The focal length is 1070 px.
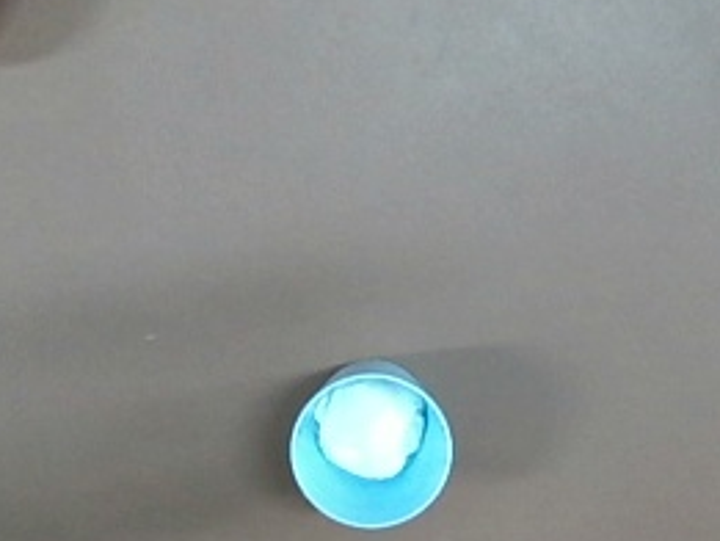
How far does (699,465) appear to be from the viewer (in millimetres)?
581

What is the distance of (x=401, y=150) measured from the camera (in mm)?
563

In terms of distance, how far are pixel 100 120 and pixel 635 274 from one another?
28.9 centimetres

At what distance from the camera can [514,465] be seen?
1.916ft

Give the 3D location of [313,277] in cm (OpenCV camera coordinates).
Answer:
(-2.4, 0.5, 57.3)

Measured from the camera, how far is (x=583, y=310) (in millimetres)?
572

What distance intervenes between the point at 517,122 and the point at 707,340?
0.515 ft

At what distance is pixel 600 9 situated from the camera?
0.552m

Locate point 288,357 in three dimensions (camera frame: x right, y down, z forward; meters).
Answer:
(-0.038, 0.048, 0.579)

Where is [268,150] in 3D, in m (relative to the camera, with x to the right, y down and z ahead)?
(-0.046, -0.060, 0.565)

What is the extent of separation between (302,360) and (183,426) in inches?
2.95

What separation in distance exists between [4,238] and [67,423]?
0.338 ft

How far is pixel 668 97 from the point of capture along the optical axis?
55.7 centimetres

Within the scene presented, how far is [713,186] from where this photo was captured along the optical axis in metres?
0.561

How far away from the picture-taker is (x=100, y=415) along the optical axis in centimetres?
58.5

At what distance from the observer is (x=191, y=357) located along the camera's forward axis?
0.580m

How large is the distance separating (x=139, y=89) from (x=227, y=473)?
0.207m

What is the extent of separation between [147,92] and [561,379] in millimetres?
263
